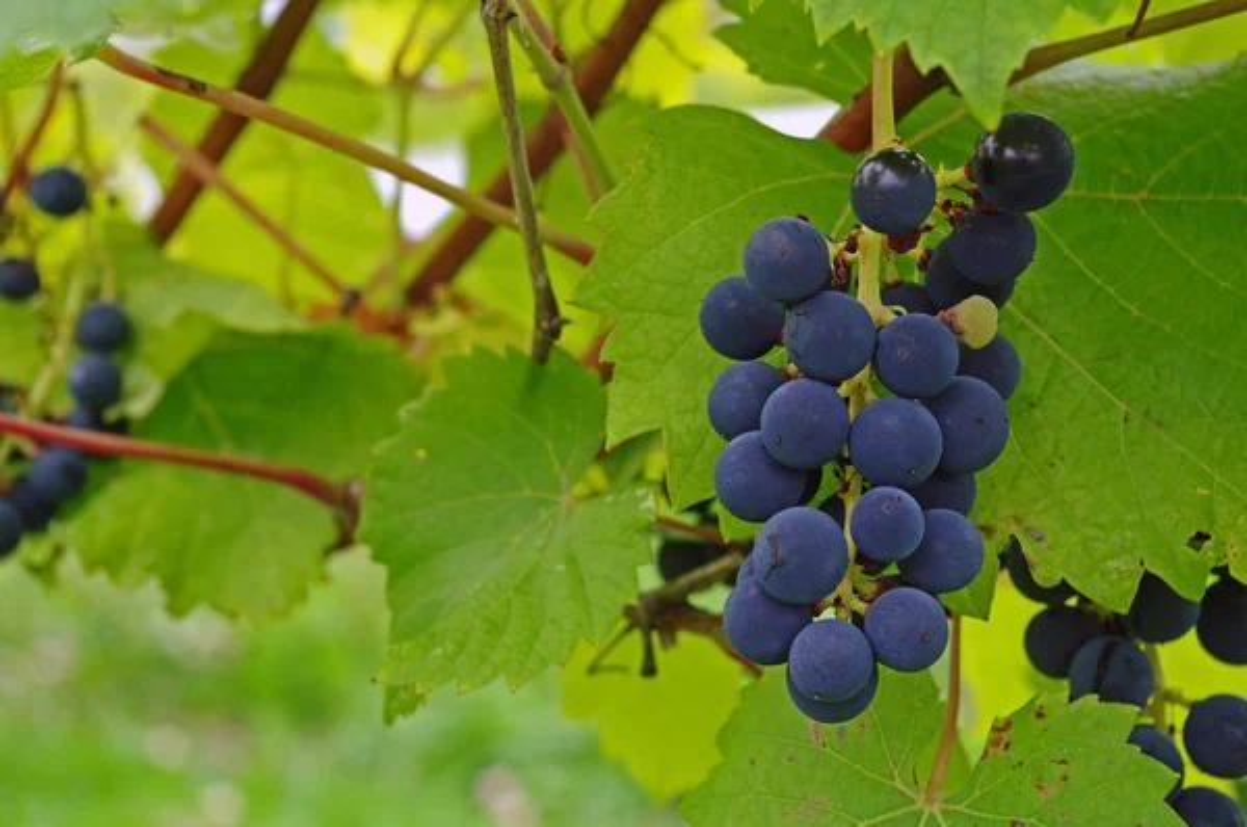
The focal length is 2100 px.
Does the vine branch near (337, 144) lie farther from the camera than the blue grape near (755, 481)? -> yes
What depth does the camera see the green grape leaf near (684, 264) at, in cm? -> About 34.5 centimetres.
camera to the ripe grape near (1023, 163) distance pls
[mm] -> 298 millimetres, roughly.
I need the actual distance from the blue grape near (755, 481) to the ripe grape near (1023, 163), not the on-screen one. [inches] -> 2.3 inches
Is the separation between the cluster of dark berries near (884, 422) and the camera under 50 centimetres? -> yes
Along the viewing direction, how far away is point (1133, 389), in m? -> Roughly 0.342 metres.
